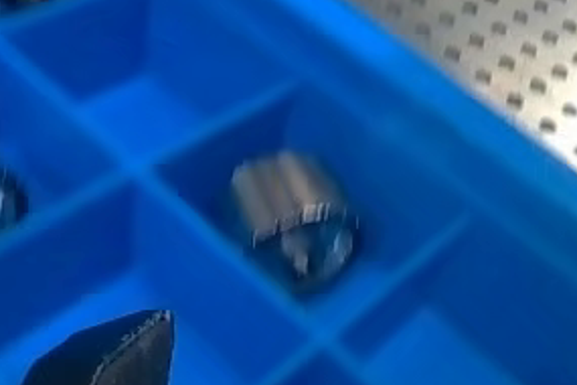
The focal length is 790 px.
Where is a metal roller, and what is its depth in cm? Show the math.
Pixel: (296, 215)
Edges: (262, 158), (329, 283)
Size in the image = √((329 - 262)² + (283 - 158)²) = 142 px
Real size ≈ 3.3 cm
Depth = focal length · real size / size in the image = 790 · 3.3 / 142 = 18.4 cm
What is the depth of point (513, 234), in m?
0.170
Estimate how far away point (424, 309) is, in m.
0.192
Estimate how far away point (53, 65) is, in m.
0.209
